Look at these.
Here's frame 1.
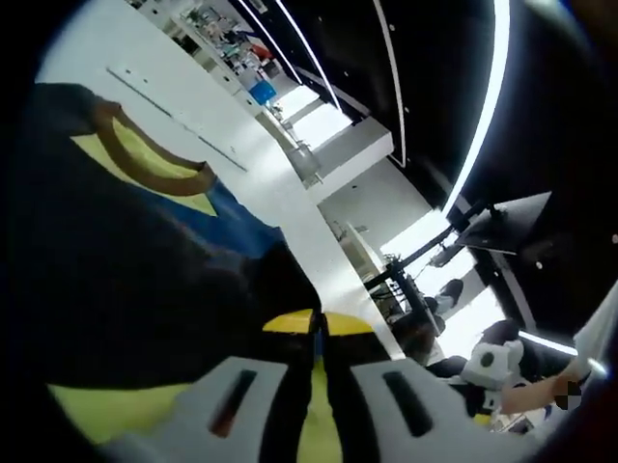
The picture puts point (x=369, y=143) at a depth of 4.1m.
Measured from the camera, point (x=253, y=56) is 4.1m away.
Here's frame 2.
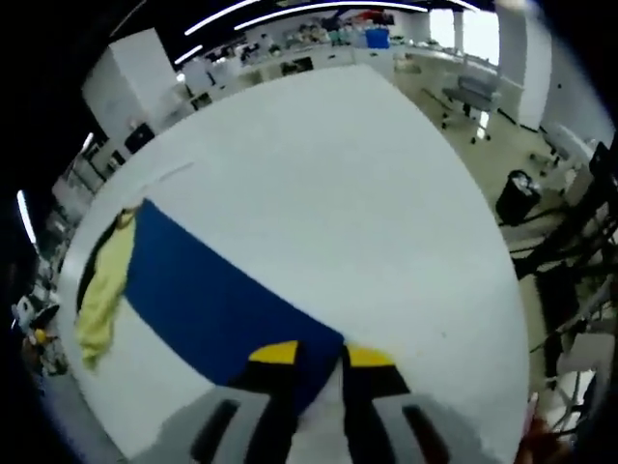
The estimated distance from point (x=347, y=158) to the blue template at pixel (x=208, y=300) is 0.2m.
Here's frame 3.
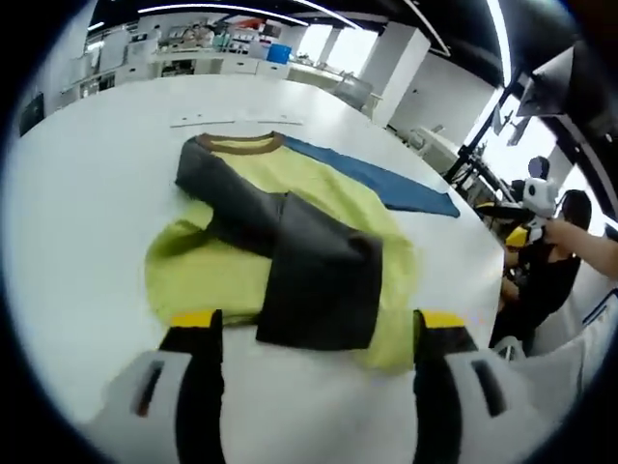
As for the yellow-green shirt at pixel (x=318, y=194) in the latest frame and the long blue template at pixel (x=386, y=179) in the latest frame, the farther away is the long blue template.
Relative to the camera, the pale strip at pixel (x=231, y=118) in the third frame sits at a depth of 0.3m.
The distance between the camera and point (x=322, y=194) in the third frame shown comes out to 0.3m.
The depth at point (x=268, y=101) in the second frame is 0.4m.
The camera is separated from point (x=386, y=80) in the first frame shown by 2.8m.
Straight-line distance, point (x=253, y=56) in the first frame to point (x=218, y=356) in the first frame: 6.5m.
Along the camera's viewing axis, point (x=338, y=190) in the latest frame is 0.3m out.
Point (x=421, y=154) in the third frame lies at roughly 2.2m from the camera.
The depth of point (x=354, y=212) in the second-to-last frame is 0.2m.
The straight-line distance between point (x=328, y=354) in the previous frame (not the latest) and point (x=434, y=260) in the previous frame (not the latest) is 0.1m.
